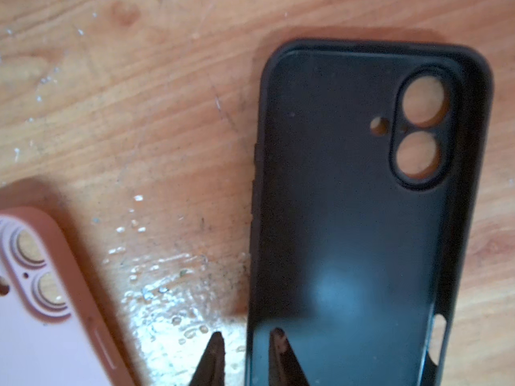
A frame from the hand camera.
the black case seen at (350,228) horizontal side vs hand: right
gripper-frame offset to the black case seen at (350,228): 3.8 cm right, 3.0 cm up and 2.4 cm forward
